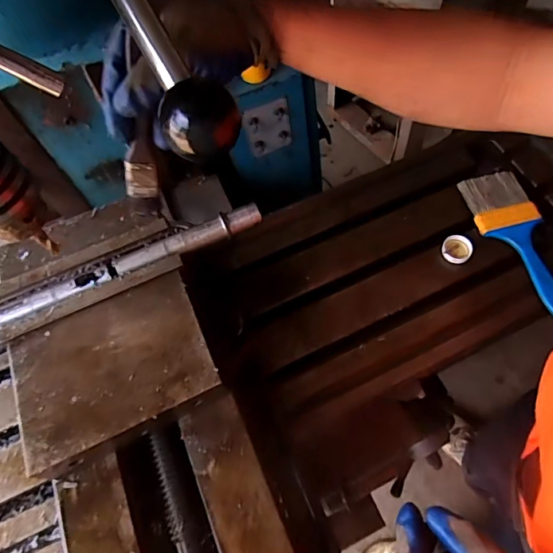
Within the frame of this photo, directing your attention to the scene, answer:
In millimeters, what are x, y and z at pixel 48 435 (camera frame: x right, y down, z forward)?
(-168, 117, 358)

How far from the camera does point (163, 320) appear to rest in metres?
0.390

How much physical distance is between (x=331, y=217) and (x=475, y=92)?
0.232 meters

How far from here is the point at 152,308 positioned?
0.395 metres

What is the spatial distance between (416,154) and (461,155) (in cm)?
5.9

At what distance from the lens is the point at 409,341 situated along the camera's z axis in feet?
1.551

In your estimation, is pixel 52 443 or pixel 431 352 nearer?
pixel 52 443

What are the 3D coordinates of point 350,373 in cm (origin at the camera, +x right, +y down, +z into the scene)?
(7.7, 9.8, 46.7)

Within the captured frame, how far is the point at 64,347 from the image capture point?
1.277ft

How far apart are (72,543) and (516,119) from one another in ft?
1.585

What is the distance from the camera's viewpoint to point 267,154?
86.8 centimetres

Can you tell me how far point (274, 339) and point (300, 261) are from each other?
9.8 cm

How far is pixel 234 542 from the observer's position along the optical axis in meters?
0.350

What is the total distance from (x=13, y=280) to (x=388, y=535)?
114.9 cm

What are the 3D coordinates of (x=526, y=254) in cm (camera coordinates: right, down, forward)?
(28.3, -2.5, 48.8)

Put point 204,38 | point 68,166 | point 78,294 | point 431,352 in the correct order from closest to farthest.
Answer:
point 204,38
point 78,294
point 431,352
point 68,166

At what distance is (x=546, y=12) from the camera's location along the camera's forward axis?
76.38 inches

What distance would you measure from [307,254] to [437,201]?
17.7cm

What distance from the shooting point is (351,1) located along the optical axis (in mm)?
1351

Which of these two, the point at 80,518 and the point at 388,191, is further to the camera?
the point at 388,191

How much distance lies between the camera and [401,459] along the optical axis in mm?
530

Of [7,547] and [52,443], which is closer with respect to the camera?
[52,443]

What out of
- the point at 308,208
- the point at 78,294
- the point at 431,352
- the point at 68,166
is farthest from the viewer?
the point at 68,166
